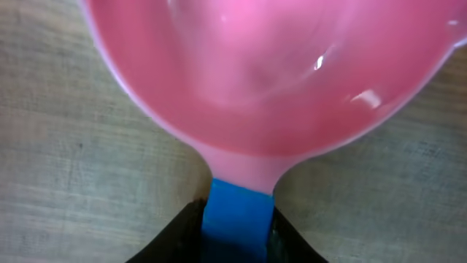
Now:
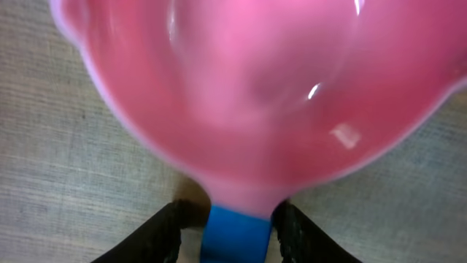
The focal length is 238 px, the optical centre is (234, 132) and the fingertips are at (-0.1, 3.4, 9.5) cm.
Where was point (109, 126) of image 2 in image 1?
[106, 153]
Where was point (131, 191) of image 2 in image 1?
[129, 214]
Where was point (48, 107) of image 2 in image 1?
[48, 137]
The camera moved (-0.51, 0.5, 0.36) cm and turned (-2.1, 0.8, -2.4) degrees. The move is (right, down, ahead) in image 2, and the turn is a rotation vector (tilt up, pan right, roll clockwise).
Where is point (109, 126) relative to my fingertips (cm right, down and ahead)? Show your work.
Match in image 1: (106, 153)
Lens distortion: small
With the camera's turn undone = (106, 153) rotated by (2.1, -0.8, 2.4) degrees = (101, 139)
Shift in y = 139 − 126 = 13 px
Pixels from centre = 139 − 132 = 7 px
Depth = (focal length × move down − pixels from centre × move ahead) / shift = (238 × 0.5 − 7 × 0.36) / 13 = (119 − 2.52) / 13 = 116.48 / 13 = 9.0 cm
Right of the camera = (x − centre x) × depth / focal length = (109 − 234) × 9.0 / 238 = -4.7 cm
Down from the camera = (y − centre y) × depth / focal length = (126 − 132) × 9.0 / 238 = -0.2 cm
Offset = (right, down, depth) − fingertips = (-4.7, -0.2, 9.0) − (-0.1, 3.4, 9.5) = (-4.6, -3.6, -0.5) cm
If I closed now, would that point be between the fingertips? no
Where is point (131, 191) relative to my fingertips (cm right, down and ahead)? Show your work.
Match in image 1: (129, 214)
Lens distortion: small
With the camera's turn undone = (129, 214) rotated by (2.1, -0.8, 2.4) degrees = (123, 200)
Shift in y = 200 − 191 = 9 px, too small to triangulate
Depth by eye ≈ 9.4 cm
Right of the camera = (x − centre x) × depth / focal length = (131 − 234) × 9.4 / 238 = -4.1 cm
Down from the camera = (y − centre y) × depth / focal length = (191 − 132) × 9.4 / 238 = 2.3 cm
Offset = (right, down, depth) − fingertips = (-4.1, 2.3, 9.4) − (-0.1, 3.4, 9.5) = (-4.0, -1.1, -0.1) cm
If I closed now, would that point be between the fingertips? maybe
